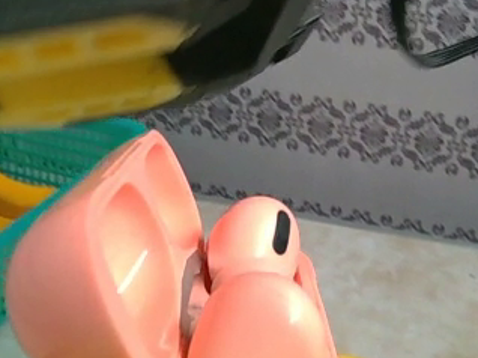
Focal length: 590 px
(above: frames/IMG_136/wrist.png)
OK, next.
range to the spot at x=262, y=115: 26.9 in
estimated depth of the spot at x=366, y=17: 23.6 in
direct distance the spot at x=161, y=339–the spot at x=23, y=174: 24.2 in
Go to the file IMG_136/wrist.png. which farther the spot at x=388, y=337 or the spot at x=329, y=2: the spot at x=329, y=2
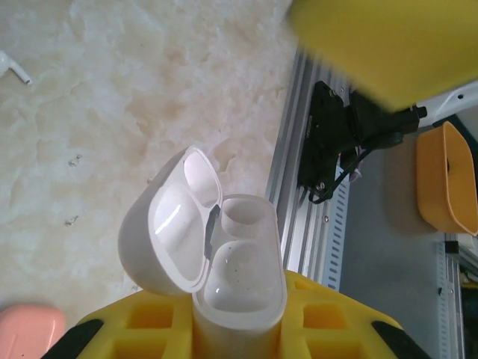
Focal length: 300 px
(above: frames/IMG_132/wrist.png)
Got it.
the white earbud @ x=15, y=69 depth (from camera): 9.5 in
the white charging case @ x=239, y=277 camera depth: 2.8 in
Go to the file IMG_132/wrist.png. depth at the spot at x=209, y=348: 2.5 in
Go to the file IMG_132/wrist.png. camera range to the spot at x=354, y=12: 2.0 in
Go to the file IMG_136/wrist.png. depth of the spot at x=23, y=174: 25.0 in
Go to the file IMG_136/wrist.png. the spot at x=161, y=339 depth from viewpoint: 2.5 in
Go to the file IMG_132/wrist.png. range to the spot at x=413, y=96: 2.4 in
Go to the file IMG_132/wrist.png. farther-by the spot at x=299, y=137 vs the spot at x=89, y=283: 7.8 in
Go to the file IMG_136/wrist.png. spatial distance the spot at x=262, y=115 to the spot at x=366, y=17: 6.3 in
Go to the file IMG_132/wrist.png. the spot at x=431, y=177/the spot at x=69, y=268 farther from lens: the spot at x=431, y=177
